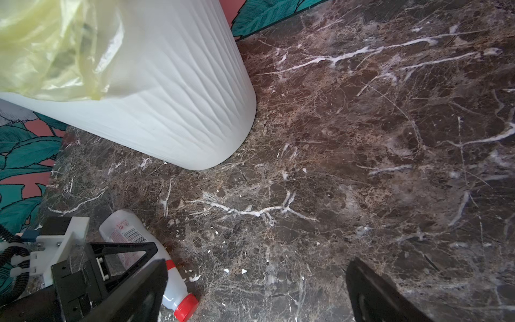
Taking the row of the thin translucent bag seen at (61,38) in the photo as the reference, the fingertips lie below it.
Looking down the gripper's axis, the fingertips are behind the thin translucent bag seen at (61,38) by 6.2 centimetres.
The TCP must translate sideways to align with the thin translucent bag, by 11.4 centimetres to the left.
